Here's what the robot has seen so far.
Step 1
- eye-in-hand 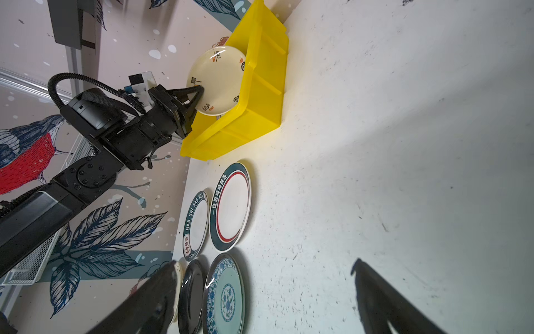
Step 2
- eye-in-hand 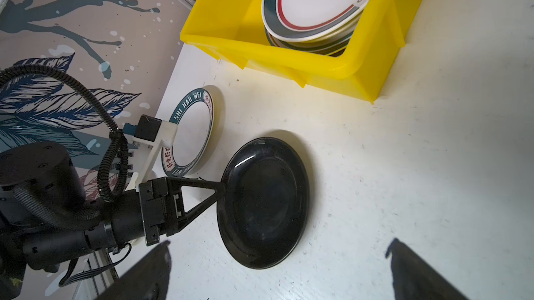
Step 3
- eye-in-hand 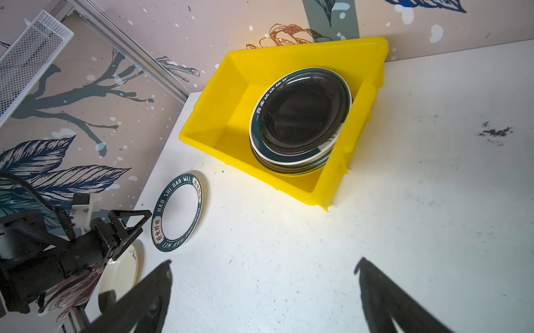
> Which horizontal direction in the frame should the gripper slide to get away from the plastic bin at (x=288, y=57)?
Left
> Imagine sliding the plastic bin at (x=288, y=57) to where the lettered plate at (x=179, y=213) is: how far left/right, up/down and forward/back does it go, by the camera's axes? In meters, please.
0.27 meters left, 0.31 meters down, 0.10 meters forward
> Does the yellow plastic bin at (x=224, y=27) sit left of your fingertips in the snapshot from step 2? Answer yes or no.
Yes
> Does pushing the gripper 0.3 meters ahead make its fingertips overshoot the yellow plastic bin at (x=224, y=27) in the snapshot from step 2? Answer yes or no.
No
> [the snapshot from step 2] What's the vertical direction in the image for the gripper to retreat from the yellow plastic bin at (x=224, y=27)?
Down
